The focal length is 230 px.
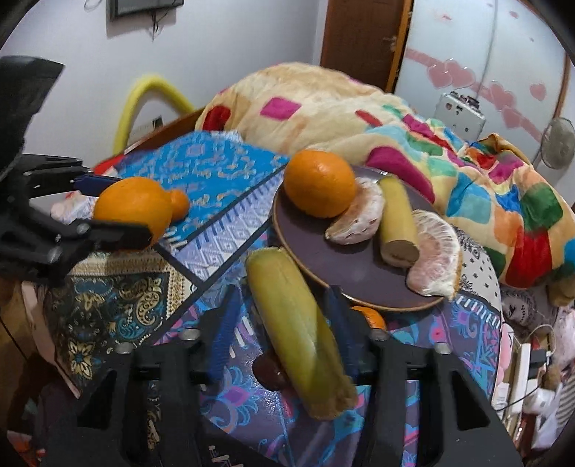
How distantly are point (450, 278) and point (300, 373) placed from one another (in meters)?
0.139

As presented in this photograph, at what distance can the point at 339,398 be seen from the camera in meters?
0.087

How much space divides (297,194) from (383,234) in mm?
81

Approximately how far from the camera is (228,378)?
0.117m

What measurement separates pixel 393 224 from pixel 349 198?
4.4 centimetres

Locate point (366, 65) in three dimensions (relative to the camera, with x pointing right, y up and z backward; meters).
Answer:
(0.868, 1.825, -1.853)

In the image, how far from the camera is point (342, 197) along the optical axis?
0.186m

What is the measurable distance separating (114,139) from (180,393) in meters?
1.299

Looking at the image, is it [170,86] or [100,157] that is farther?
[170,86]

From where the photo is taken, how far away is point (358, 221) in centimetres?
17.9

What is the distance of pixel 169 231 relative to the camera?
195 millimetres

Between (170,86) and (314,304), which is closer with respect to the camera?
(314,304)

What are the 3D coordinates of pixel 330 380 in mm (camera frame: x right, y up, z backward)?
(22, -72, -93)

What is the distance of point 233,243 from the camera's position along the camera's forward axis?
193mm

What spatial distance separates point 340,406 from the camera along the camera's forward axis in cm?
8.5

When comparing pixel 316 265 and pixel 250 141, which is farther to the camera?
pixel 250 141

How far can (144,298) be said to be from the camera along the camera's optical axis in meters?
0.145
